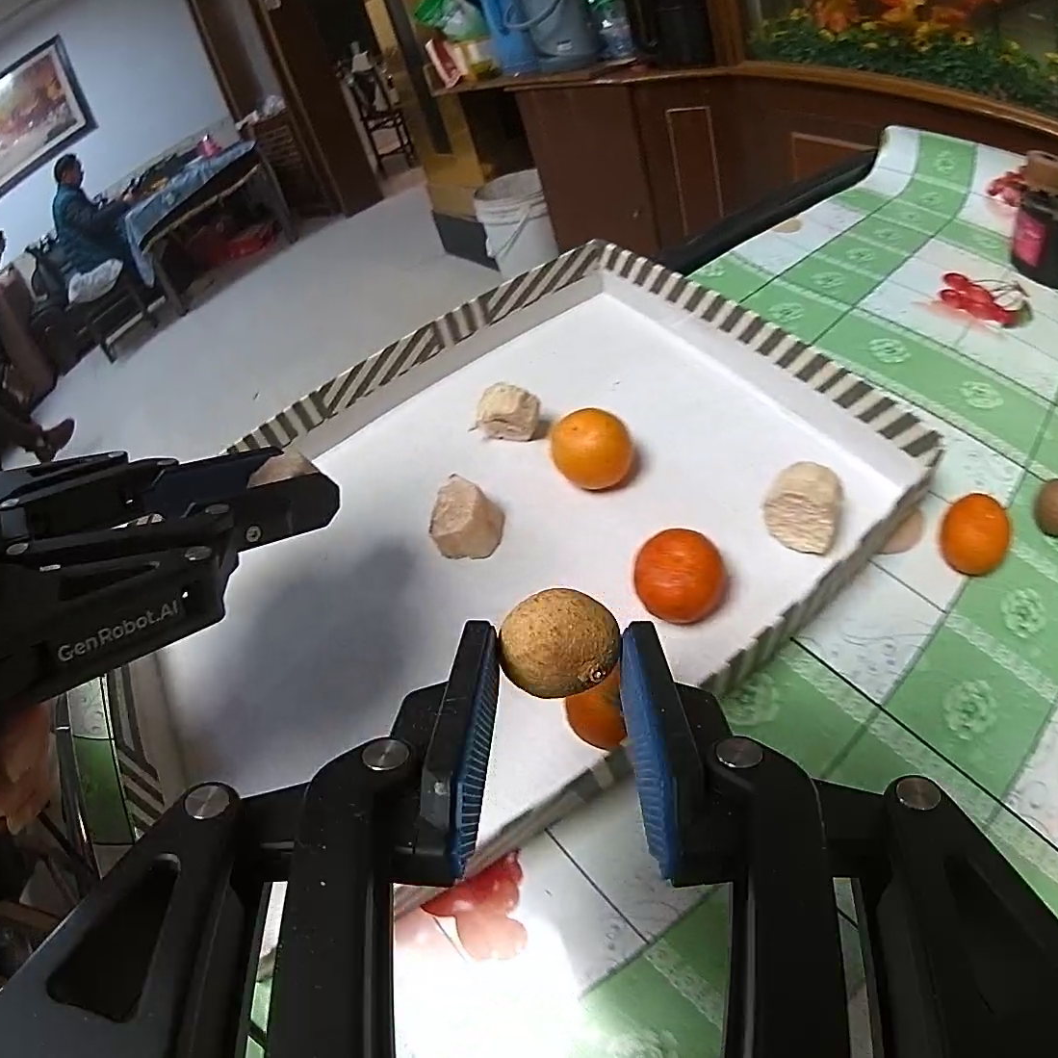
**Scanning the photo from top to bottom, do you reach the round brown fruit at [555, 633] after the orange at [588, 443]?**
Yes

**With one ping from a sonar on the camera, would it pick up the echo off the round brown fruit at [555, 633] before the one off the orange at [588, 443]?**
Yes

**If the image is revealed gradually from the bottom up, which of the round brown fruit at [555, 633] or the orange at [588, 443] appears last?**
The orange

